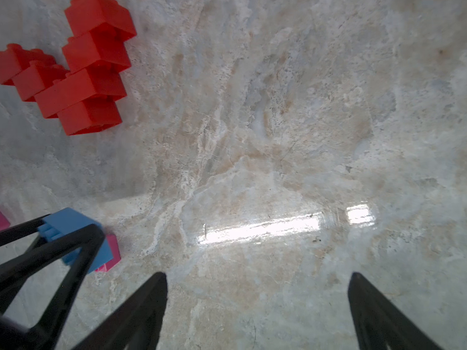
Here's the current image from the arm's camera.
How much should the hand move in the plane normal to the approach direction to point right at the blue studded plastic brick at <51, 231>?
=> 0.176 metres to the left; 0.035 metres down
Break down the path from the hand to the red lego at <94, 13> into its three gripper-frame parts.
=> 0.123 metres to the left; 0.113 metres up; 0.117 metres forward
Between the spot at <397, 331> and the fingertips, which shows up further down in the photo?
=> the spot at <397, 331>
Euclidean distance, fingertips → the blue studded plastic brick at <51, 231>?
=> about 0.192 metres
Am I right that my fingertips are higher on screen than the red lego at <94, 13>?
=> no
